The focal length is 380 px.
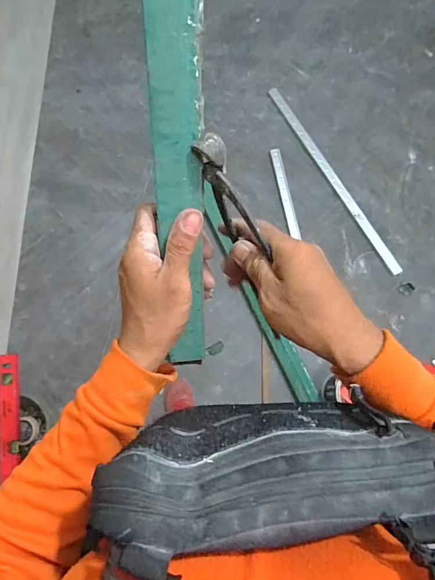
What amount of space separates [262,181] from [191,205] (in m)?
1.49

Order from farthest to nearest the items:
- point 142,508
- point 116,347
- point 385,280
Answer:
1. point 385,280
2. point 116,347
3. point 142,508

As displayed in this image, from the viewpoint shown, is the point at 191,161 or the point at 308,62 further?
the point at 308,62

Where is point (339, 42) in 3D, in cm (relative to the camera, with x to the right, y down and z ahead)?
(58.9, -120.4, 198.7)

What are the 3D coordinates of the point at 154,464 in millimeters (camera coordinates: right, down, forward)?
(-40, 111, 231)

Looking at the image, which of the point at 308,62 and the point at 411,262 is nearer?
the point at 411,262

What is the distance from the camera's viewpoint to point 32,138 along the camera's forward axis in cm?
176.3

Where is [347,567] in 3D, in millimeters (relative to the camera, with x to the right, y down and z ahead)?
(74, 159, 214)

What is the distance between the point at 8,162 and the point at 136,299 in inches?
69.86

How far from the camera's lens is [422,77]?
195.0 cm

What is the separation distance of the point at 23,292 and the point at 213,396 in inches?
35.98

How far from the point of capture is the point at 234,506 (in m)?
0.21

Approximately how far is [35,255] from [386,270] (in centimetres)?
146.9

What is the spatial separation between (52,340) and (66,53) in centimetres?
145.2

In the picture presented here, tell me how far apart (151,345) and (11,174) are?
5.754 feet

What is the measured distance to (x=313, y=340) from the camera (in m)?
0.30

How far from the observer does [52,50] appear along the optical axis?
196.4 cm

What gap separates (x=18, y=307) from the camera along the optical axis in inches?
60.45

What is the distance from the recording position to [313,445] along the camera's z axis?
0.24 meters

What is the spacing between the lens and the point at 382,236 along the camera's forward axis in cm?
167.3

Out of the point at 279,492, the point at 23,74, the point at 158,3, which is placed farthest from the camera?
the point at 23,74

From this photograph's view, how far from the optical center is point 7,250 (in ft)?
5.34

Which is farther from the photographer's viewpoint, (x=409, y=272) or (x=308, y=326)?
(x=409, y=272)
